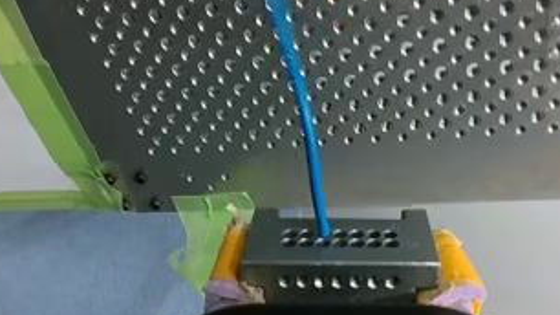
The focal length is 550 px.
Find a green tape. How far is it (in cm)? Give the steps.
Pixel: (209, 213)
Edges: (172, 268), (222, 194)
Size in pixels = sqrt((222 - 172)^2 + (268 - 194)^2) = 89 px
Real size ≈ 7.8 cm
Distance from the camera = focal length * real size / size in pixels = 550 * 7.8 / 89 = 48.2 cm
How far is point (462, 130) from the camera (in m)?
0.39
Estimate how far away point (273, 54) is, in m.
0.37
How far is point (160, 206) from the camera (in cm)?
47.7
